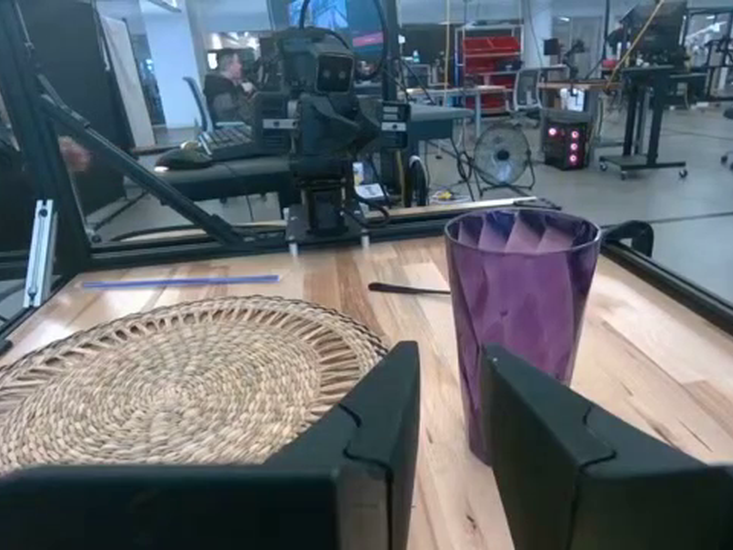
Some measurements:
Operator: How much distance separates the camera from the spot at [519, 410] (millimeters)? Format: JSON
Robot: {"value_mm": 76}
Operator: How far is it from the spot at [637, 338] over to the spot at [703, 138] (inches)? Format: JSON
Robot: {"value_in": 249.8}
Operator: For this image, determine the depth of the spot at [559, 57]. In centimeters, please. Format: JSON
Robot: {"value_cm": 501.9}
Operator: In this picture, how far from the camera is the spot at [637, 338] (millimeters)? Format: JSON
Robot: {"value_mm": 449}
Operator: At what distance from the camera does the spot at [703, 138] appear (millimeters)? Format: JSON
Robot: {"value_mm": 5384}
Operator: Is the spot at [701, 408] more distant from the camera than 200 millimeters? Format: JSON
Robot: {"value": true}
